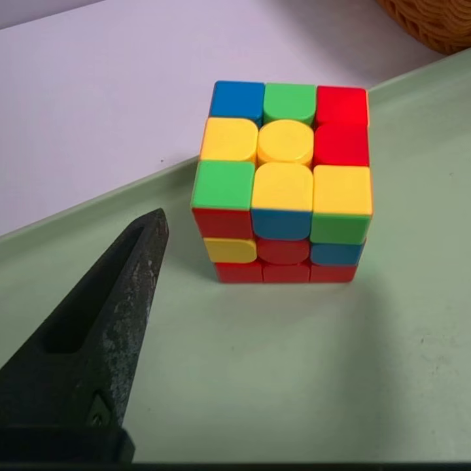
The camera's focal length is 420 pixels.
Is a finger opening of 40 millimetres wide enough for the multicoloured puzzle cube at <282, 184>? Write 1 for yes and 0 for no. 0
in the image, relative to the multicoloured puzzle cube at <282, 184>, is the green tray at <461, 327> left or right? Right.
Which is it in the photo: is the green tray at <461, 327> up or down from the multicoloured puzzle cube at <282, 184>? Down.
